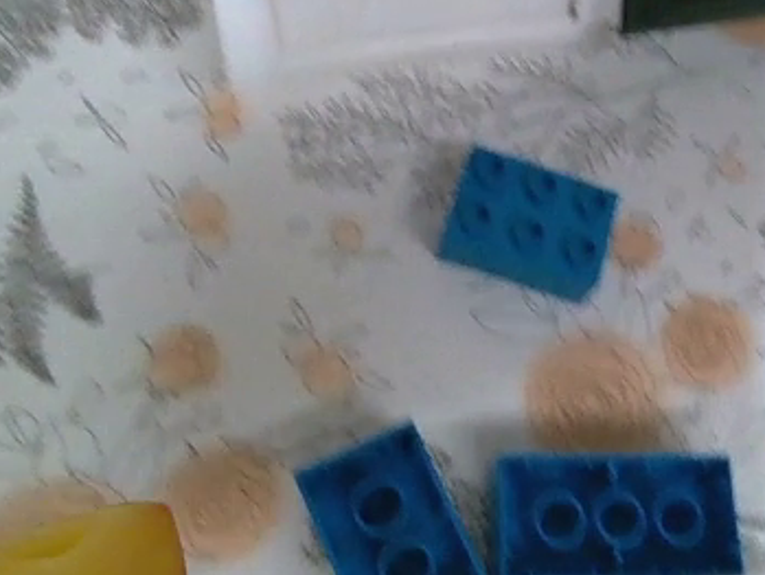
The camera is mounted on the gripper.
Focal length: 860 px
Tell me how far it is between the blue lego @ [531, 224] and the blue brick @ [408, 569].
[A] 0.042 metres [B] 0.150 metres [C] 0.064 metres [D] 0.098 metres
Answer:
D
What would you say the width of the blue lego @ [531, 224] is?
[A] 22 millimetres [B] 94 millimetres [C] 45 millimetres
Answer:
C
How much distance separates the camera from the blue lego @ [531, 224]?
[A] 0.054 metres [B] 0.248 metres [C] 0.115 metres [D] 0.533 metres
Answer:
B
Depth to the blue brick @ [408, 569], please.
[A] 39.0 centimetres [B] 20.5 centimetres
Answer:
B
